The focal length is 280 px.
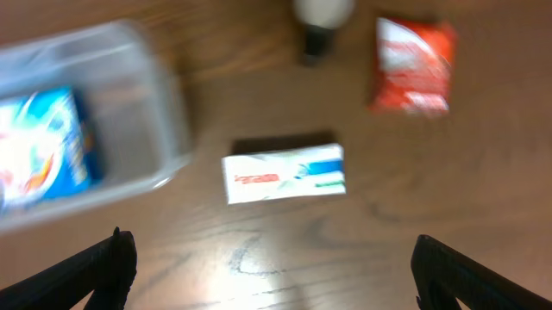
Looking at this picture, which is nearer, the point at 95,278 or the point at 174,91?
the point at 95,278

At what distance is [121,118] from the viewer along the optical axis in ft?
1.026

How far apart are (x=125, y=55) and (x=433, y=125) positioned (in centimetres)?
35.2

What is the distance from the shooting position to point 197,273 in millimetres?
323

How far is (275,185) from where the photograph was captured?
28.9cm

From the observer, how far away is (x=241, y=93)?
0.311 m

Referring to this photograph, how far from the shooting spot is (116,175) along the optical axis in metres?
0.316

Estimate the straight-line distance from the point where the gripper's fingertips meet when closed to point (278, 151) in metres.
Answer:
0.198

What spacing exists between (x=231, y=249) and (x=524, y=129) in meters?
0.358

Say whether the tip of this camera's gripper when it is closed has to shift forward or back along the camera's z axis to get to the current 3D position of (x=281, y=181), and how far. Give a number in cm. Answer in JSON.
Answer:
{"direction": "forward", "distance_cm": 19.3}

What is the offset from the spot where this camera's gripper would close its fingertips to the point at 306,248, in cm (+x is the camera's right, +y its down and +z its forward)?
(3.8, 7.4, 22.6)

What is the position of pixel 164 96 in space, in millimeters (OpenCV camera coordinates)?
(-122, -65, 311)

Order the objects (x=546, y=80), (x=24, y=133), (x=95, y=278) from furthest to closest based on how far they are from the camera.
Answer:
(x=546, y=80) → (x=24, y=133) → (x=95, y=278)

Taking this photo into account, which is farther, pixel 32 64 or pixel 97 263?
pixel 32 64

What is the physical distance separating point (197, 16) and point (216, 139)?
13.6 centimetres

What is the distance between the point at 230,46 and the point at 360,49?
0.469 feet

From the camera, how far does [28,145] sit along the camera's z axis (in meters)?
0.283

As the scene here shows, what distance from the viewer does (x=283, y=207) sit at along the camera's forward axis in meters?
0.318

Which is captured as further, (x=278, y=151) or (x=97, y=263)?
(x=278, y=151)

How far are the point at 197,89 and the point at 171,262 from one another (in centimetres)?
20.0

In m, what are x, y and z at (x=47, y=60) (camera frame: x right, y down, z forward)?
(-0.237, -0.098, 0.291)

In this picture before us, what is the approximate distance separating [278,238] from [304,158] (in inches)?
4.06

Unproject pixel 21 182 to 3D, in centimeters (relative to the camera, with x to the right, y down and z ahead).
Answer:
(-26.1, 3.0, 28.6)

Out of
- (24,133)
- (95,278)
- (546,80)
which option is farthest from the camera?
(546,80)

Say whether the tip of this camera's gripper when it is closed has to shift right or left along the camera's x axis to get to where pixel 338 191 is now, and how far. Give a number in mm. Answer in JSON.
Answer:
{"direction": "right", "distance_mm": 68}

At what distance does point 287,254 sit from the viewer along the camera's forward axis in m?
0.321

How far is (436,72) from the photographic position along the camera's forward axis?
0.910 feet
